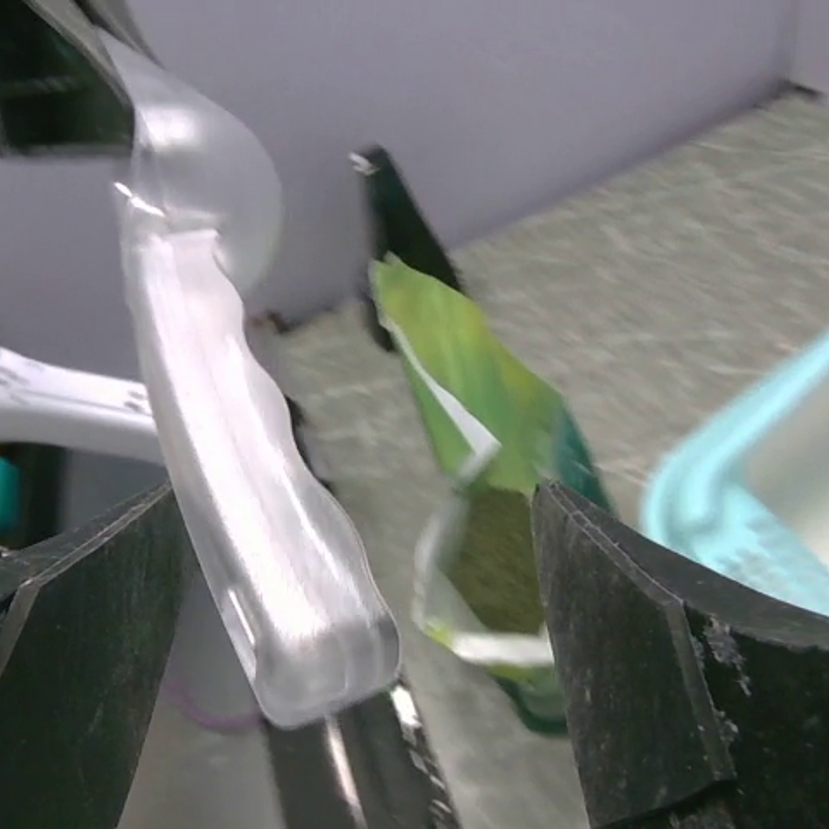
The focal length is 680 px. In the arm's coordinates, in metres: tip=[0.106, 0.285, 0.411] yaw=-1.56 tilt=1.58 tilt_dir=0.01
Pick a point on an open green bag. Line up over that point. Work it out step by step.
Open green bag: at (486, 434)
Spot straight below the gripper: (562, 822)
Offset right in the picture ≈ 0.012 m, after correcting for the viewing angle (in raw pixels, the point is left of the landing spot)
Offset up in the picture ≈ 0.114 m
Picture right, in the arm's axes = (cos(yaw), sin(yaw)) = (cos(-1.56), sin(-1.56)) = (0.011, -1.000)
Picture up, in the arm's axes = (-sin(yaw), cos(yaw)) = (1.000, 0.011)
Move = offset right × picture right + offset up × picture up = 0.012 × (0.011, -1.000) + 0.114 × (1.000, 0.011) = (0.114, -0.011) m
New position = tip + move = (0.106, 0.285) + (0.114, -0.011) = (0.220, 0.274) m
Distance to move = √(0.114² + (-0.011)²) = 0.115 m
Lined up already (within 0.02 m)? 0.115 ≥ 0.02, so no
